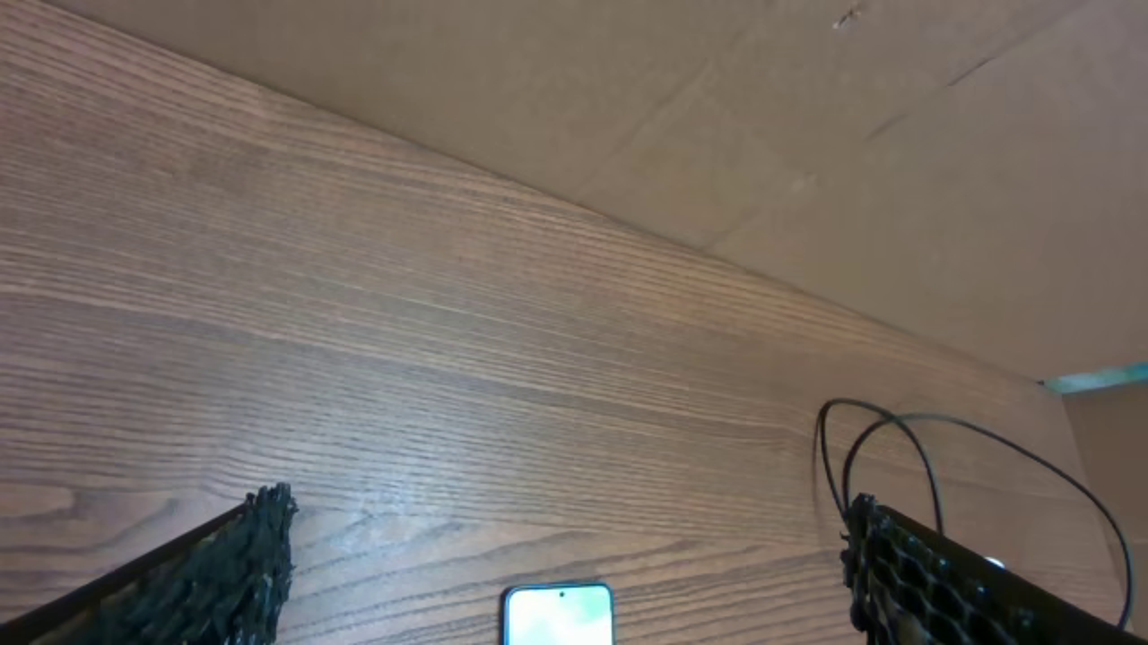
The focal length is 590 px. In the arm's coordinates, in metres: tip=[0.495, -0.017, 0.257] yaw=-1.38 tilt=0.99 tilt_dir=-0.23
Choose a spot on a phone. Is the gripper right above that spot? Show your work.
Phone: pixel (556, 615)
Going straight down, the gripper lands at: (302, 558)
Error right in the picture ~ 0.147 m
Error up in the picture ~ -0.028 m
Picture right, in the arm's axes = (cos(yaw), sin(yaw)) = (cos(-1.38), sin(-1.38)) = (0.190, -0.982)
Picture up, in the arm's axes = (-sin(yaw), cos(yaw)) = (0.982, 0.190)
Move = error right * picture right + error up * picture up = 0.147 * (0.190, -0.982) + (-0.028) * (0.982, 0.190) = (0.000, -0.150) m
New position = tip + move = (0.495, -0.017) + (0.000, -0.150) = (0.495, -0.167) m
Distance to move = sqrt(0.000**2 + (-0.150)**2) = 0.150 m
Lined up (within 0.02 m)? 0.150 >= 0.02, so no
